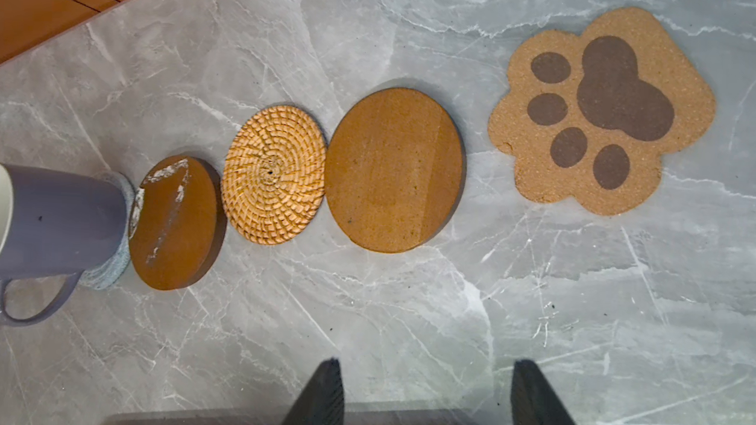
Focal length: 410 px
The side-to-side move that centers the gripper on the paw coaster at <610, 102> is 10.4 centimetres to the right.
The gap between the jaw tips and the mug at <35, 222> is about 38.3 centimetres.
Along where the gripper points, the separation between its tips and the paw coaster at <610, 102> is 17.1 centimetres.
